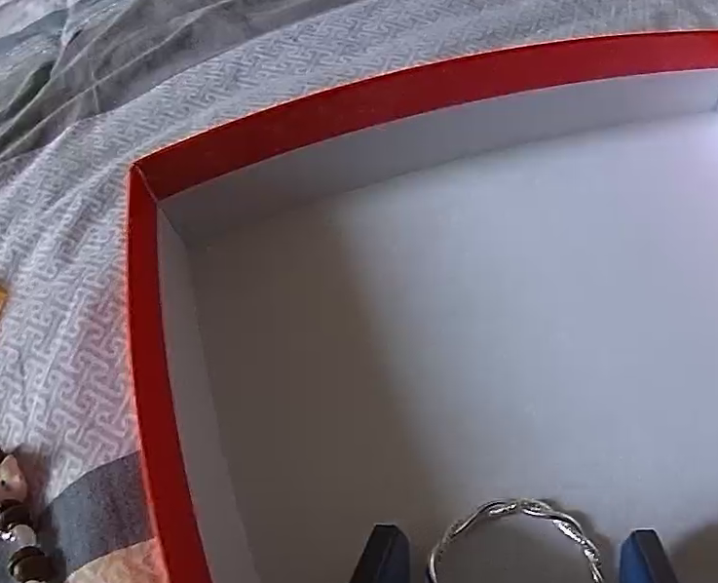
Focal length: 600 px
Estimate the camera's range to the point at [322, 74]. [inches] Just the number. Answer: 9.4
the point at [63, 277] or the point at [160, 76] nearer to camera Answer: point at [63, 277]
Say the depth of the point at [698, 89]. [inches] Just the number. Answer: 7.1
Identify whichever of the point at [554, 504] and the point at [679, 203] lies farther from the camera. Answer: point at [679, 203]
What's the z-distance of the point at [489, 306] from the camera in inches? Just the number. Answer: 6.1
